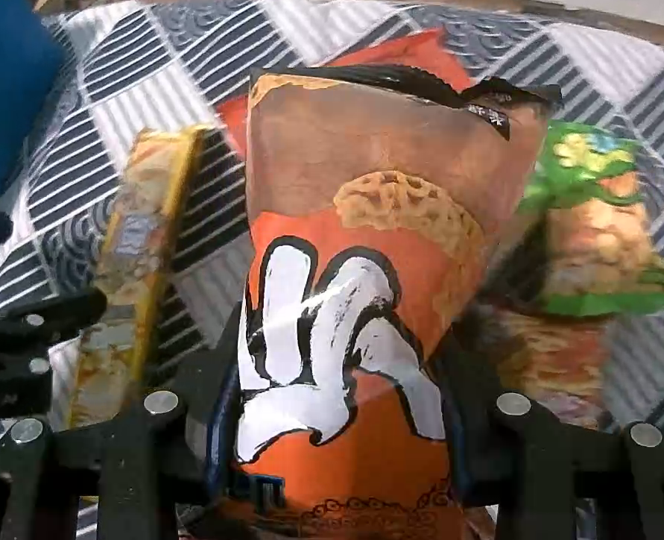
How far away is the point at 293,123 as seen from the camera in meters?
0.113

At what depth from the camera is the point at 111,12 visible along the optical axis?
1.074ft

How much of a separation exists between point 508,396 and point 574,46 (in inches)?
11.14

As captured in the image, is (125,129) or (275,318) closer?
(275,318)

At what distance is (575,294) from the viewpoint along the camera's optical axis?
18.6 centimetres

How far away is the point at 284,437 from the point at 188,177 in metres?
0.201

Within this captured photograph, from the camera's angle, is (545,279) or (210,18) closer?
(545,279)

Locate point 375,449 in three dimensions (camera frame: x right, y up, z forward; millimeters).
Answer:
(8, -35, 84)

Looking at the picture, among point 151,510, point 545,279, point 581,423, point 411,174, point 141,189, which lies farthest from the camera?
point 141,189

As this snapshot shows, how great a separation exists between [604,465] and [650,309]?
15.1 centimetres

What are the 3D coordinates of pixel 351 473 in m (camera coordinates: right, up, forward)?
(0.004, -0.039, 0.082)

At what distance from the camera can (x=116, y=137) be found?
0.928 feet

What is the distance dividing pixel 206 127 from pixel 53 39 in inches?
7.58

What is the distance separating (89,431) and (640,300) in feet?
0.707

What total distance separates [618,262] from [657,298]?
1.28 inches

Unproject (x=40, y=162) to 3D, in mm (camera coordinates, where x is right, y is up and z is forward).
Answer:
(-212, 70, 279)

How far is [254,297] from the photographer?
98mm

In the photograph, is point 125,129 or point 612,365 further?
point 125,129

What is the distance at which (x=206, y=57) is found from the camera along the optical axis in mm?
294

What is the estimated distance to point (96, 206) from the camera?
0.269 metres

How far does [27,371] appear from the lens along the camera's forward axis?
0.406 feet

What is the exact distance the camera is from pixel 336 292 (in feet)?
0.308

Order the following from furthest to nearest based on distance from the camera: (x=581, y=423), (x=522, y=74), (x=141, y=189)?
(x=522, y=74) > (x=141, y=189) > (x=581, y=423)
